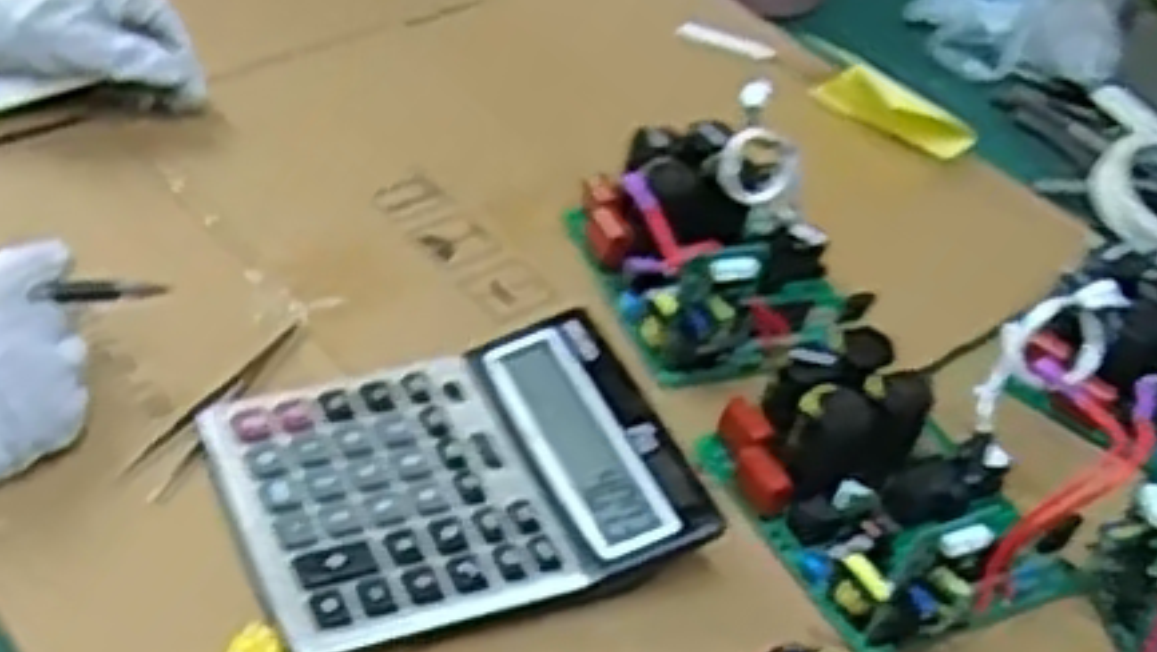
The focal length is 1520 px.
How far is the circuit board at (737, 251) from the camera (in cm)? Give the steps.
Edges: (645, 125), (759, 369)
True size ≈ 13.2 cm
Size in pixels = √((759 − 645)² + (369 − 125)²) = 269 px
Distance = focal length × true size ÷ size in pixels = 1520 × 13.2 ÷ 269 = 74.6 cm
